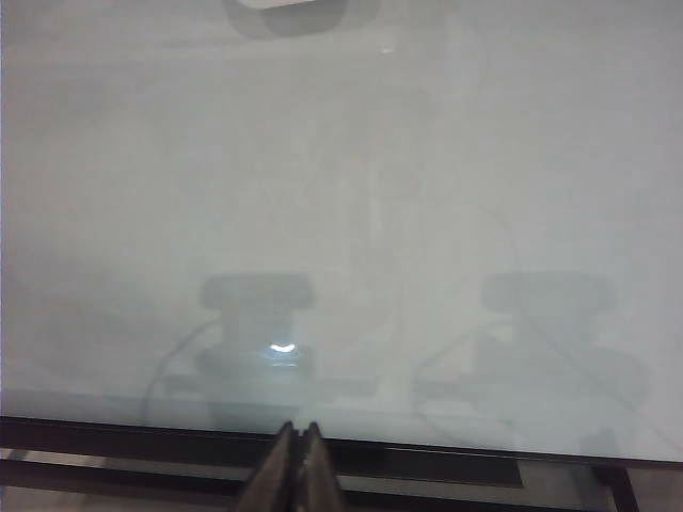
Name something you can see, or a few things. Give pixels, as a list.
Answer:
- dark frame rail [448,461]
- eraser [280,3]

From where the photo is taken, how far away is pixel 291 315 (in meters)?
0.36
